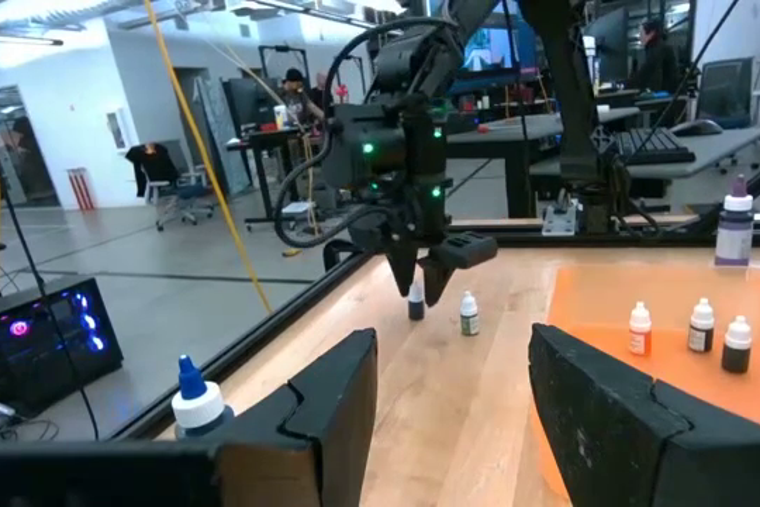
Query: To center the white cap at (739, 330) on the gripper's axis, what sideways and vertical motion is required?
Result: Right 26.0cm, down 12.5cm.
